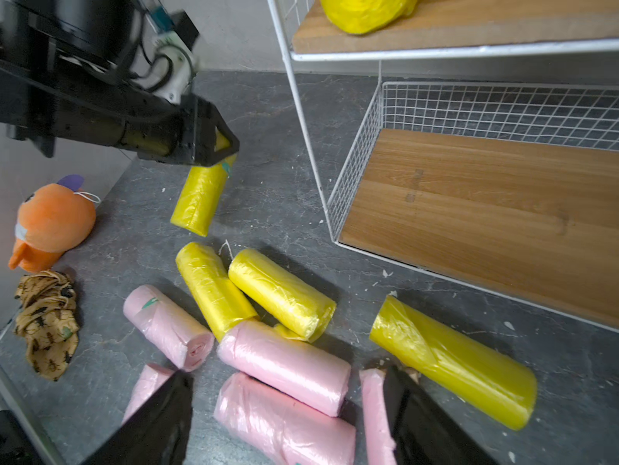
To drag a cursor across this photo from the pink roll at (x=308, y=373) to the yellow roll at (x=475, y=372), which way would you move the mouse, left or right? Right
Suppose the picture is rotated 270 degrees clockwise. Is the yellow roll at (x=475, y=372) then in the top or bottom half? Top
